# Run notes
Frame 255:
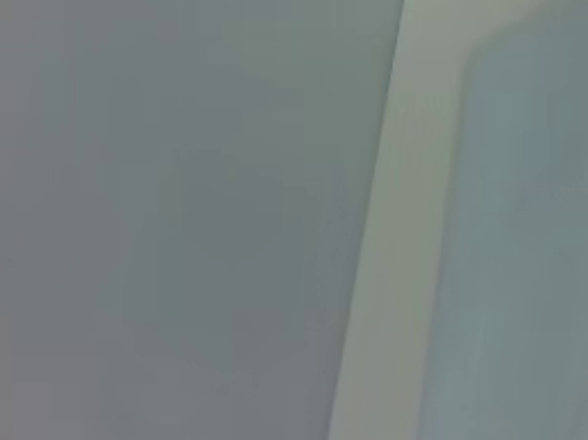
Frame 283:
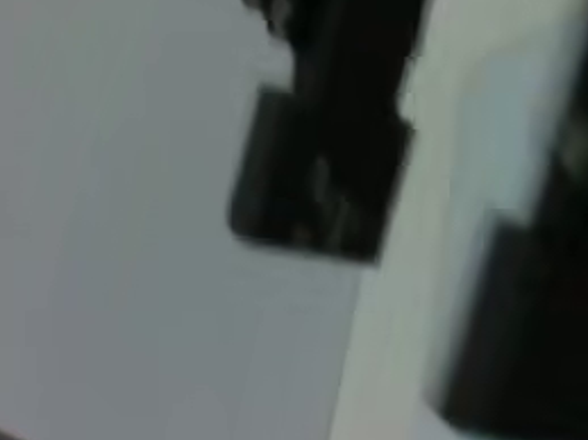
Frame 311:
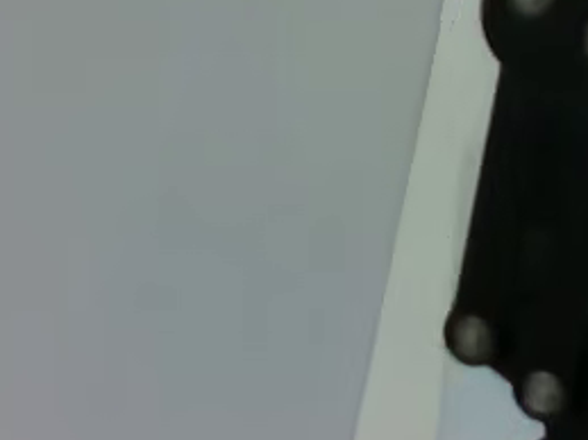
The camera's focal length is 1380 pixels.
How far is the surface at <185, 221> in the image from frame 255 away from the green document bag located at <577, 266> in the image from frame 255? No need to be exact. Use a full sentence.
The 3D distance between the surface at <185, 221> in the image from frame 255 and the green document bag located at <577, 266> in the image from frame 255 comes to 0.13 m.
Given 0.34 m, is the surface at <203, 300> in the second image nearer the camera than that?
no
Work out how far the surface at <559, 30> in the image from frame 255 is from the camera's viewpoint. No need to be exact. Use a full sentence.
The surface at <559, 30> in the image from frame 255 has a depth from the camera of 0.44 m.
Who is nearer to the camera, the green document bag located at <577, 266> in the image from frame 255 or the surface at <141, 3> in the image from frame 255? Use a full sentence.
For the green document bag located at <577, 266> in the image from frame 255 versus the surface at <141, 3> in the image from frame 255, closer to the camera is the green document bag located at <577, 266> in the image from frame 255.
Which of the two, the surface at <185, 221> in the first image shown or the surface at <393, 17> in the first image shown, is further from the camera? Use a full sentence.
Between the surface at <185, 221> in the first image shown and the surface at <393, 17> in the first image shown, the object deeper in the scene is the surface at <393, 17> in the first image shown.
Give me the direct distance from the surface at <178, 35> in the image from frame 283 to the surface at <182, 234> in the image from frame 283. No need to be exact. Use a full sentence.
The Euclidean distance from the surface at <178, 35> in the image from frame 283 to the surface at <182, 234> in the image from frame 283 measures 0.07 m.
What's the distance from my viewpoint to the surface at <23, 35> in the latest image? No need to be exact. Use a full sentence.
The surface at <23, 35> in the latest image is at a depth of 0.43 m.
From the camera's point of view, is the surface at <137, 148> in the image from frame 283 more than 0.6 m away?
no
